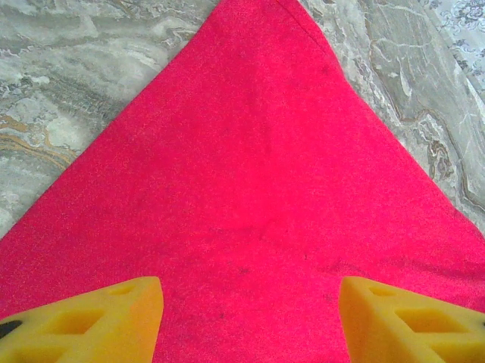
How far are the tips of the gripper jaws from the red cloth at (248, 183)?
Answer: 12.0 cm
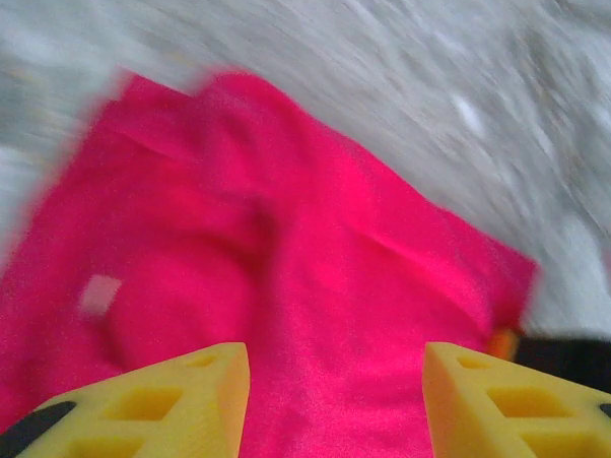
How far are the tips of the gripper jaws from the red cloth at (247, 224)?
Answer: 13.9 cm
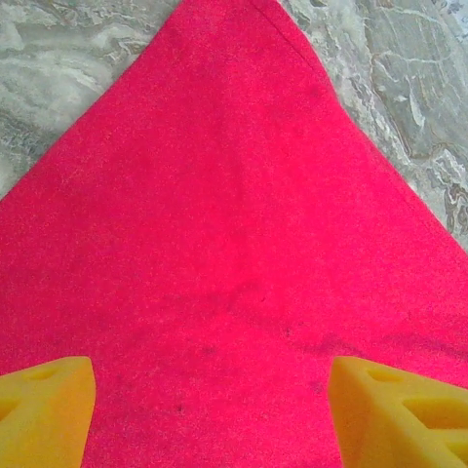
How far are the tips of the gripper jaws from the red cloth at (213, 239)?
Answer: 11.9 cm
